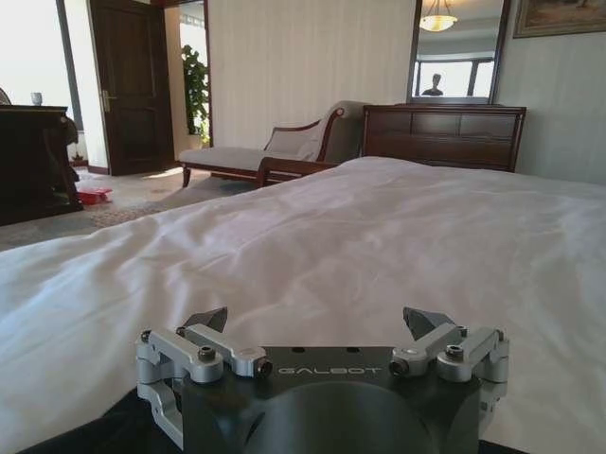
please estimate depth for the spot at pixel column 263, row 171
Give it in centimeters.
approximately 183.6 centimeters
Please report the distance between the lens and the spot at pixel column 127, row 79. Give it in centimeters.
approximately 435.4 centimeters
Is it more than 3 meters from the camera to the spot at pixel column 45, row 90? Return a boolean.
true
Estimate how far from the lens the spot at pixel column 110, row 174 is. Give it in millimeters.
approximately 4422 millimeters
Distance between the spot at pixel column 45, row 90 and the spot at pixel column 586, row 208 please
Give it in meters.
approximately 4.882 meters
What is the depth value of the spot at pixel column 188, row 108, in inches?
approximately 206.8 inches
